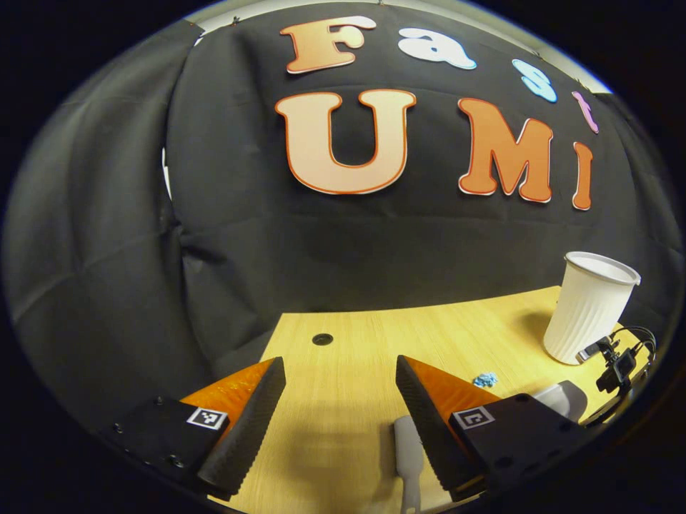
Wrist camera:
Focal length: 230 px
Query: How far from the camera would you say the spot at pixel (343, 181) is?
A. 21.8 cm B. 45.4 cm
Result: B.
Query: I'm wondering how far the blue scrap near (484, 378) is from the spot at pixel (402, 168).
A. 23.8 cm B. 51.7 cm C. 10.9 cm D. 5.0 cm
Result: B.
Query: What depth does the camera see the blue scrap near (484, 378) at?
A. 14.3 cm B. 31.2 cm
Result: B.
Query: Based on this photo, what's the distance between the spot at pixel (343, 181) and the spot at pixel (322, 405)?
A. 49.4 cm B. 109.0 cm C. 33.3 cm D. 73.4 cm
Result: A.
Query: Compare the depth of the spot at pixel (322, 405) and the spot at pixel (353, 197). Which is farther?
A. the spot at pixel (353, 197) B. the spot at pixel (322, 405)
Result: A.
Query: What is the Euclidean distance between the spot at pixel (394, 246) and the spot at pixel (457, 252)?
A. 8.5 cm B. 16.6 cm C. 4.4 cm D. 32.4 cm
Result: B.
